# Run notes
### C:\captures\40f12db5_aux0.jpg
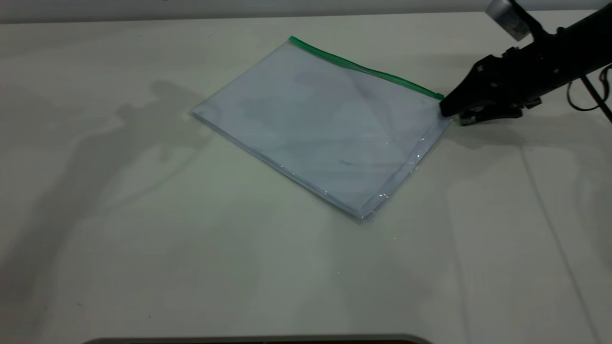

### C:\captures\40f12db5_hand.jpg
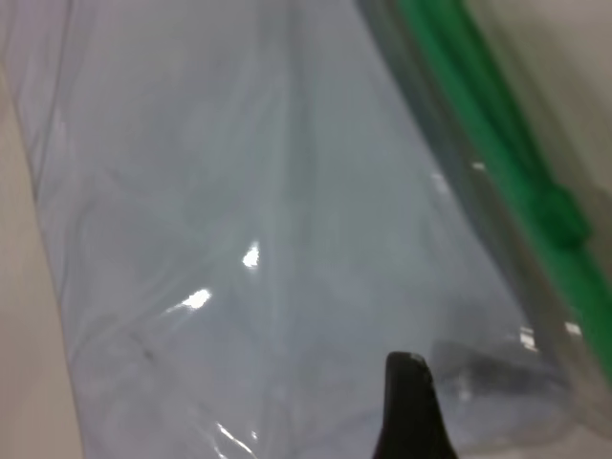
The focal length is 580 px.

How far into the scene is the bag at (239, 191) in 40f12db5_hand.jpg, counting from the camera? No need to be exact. Somewhere near 8 inches.
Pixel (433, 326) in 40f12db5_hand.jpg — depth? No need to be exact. It's about 6 inches away.
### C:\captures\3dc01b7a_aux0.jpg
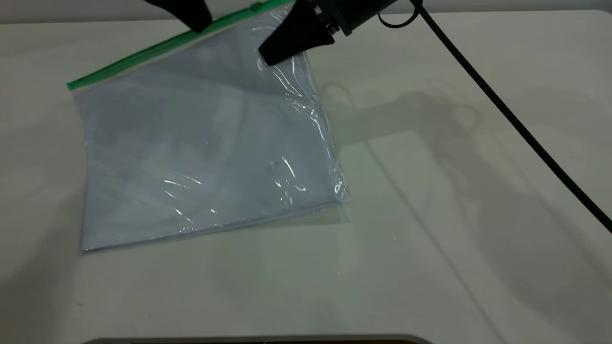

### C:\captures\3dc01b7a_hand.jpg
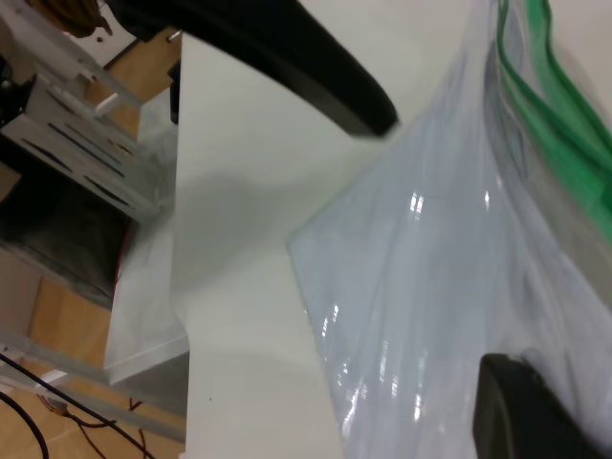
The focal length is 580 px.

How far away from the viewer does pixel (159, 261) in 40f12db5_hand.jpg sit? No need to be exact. It's roughly 9 inches from the lens.
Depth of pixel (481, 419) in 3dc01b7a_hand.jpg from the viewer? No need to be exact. 4 inches.
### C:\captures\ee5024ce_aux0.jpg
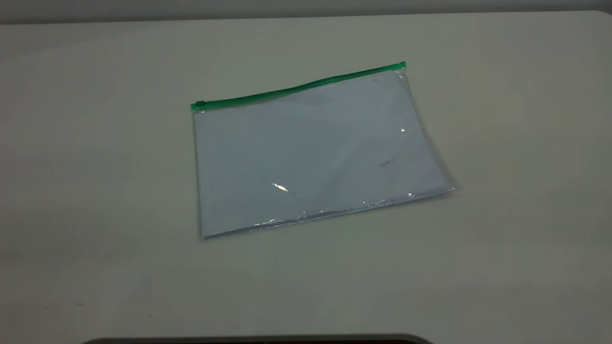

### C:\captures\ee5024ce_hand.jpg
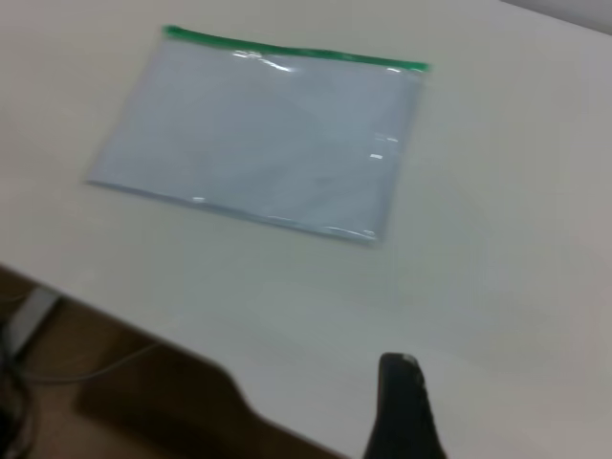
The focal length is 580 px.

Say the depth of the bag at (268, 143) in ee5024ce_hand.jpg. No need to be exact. Its depth is about 24 inches.
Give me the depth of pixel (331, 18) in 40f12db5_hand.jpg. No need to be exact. It's 7 inches away.
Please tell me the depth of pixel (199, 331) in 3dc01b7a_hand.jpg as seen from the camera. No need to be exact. Depth: 17 inches.
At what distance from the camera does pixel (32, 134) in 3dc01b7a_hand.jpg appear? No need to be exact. About 39 inches.
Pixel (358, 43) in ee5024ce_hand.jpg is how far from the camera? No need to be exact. Roughly 27 inches.
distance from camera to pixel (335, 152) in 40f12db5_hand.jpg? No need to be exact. Estimated at 7 inches.
